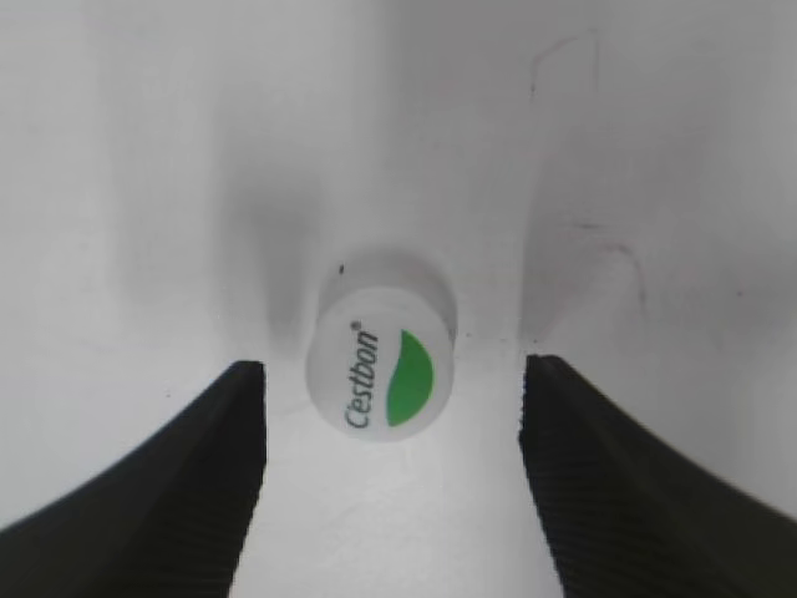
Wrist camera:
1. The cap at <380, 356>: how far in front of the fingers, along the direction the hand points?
That'd be 0.007 meters.
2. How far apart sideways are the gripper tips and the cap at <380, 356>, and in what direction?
0.003 meters to the left, roughly.
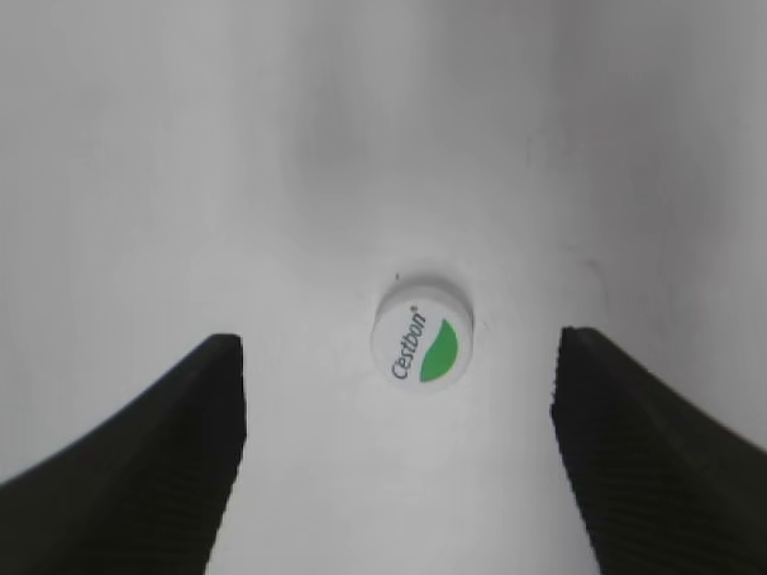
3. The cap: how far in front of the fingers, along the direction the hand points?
That'd be 0.058 meters.
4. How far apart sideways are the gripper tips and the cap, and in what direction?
0.008 meters to the right, roughly.
